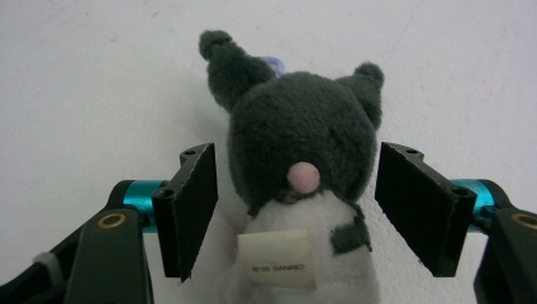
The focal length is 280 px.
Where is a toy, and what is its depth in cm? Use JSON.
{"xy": [304, 123], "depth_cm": 9.1}
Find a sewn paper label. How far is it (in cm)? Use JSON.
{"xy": [275, 251], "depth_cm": 7.1}
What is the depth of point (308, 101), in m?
0.094
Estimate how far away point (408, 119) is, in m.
0.159
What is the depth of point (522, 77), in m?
0.178
